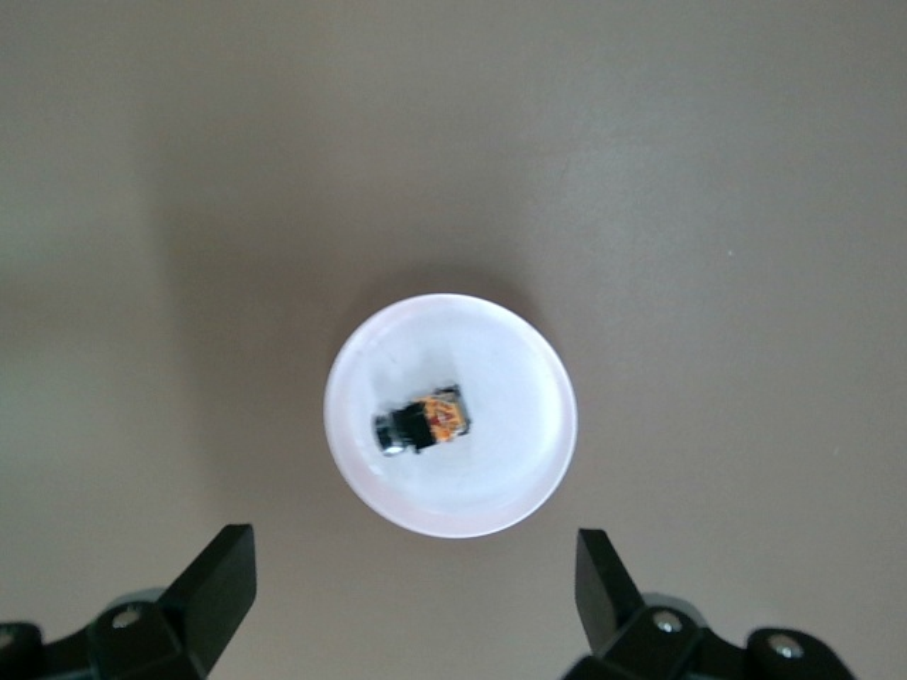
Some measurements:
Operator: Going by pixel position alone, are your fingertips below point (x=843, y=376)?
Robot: Yep.
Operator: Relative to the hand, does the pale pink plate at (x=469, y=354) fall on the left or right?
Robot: In this image, the pale pink plate at (x=469, y=354) sits on the gripper's right.
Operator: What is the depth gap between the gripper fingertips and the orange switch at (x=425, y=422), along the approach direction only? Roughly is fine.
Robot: Moving straight along its axis, the tool tip reaches the level of the orange switch at (x=425, y=422) after 23 cm.
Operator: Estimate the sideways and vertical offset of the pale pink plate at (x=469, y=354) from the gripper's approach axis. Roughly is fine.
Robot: The in-plane displacement from the gripper axis to the pale pink plate at (x=469, y=354) amounts to 2 cm to the right and 2 cm up.
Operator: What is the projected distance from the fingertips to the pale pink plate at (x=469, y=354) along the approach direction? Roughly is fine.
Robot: In the gripper's forward direction, the gap from the tips to the pale pink plate at (x=469, y=354) measures 25 cm.
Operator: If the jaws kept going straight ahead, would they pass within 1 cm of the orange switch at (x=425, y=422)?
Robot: nope
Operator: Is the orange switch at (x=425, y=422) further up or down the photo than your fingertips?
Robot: In the photo, the orange switch at (x=425, y=422) appears further up.
